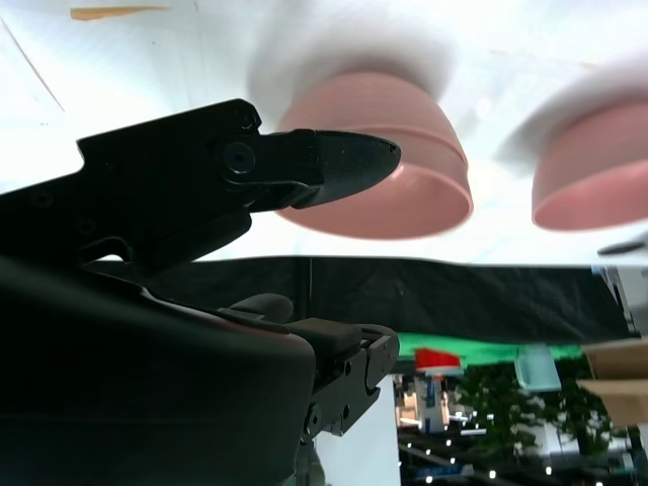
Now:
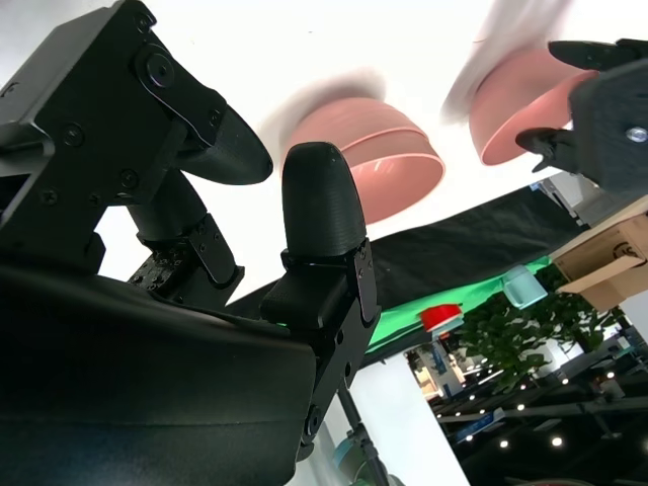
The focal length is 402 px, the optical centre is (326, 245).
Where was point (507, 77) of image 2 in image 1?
[608, 126]
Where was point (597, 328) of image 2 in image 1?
[605, 435]
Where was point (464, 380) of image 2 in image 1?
[448, 422]
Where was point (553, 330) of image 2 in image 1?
[556, 417]
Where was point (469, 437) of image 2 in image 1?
[429, 479]
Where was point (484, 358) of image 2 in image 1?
[474, 412]
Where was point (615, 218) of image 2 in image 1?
out of view
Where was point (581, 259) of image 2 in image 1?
[617, 362]
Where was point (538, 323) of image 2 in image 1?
[543, 403]
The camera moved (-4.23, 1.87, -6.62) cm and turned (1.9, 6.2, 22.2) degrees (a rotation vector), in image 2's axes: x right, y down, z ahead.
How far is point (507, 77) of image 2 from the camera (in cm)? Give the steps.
Match in image 1: (608, 126)
Lens distortion: small
Without the rotation = (608, 126) rotated by (-1.9, -6.2, -22.2) degrees = (488, 64)
Disparity in x = 488 - 507 = -19 px
Pixels from centre = 488 - 326 = 162 px
Depth = (focal length * move right - pixels from centre * move ahead) / disparity = (402 * (-4.23) - 162 * (-6.62)) / (-19) = (-1700.46 - (-1072.44)) / (-19) = -628.02 / (-19) = 33.1 cm
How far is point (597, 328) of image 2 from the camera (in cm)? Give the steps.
Match in image 1: (605, 435)
Lens distortion: small
Without the rotation = (605, 435) rotated by (-1.9, -6.2, -22.2) degrees = (597, 332)
Disparity in y = 332 - 328 = 4 px, too small to triangulate
Depth ≈ 359.1 cm
